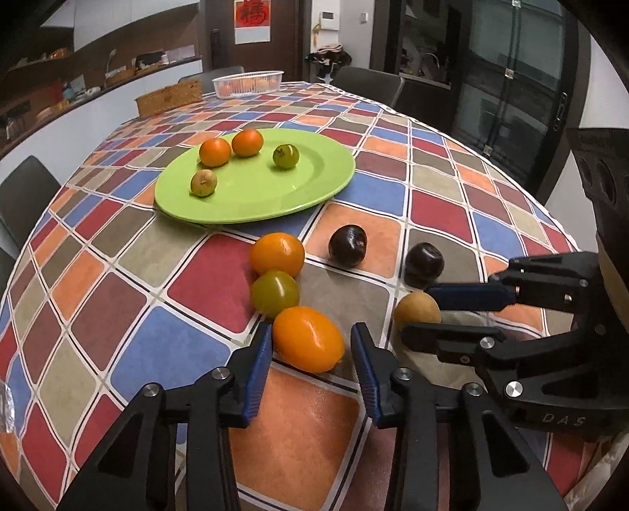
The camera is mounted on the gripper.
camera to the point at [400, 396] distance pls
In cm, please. 7.0 centimetres
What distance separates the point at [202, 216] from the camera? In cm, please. 17.3 centimetres
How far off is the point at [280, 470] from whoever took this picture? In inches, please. 3.4 inches
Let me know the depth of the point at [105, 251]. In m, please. 0.175 metres
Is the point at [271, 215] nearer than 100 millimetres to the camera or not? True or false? false
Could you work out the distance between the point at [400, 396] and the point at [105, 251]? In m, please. 0.265 metres
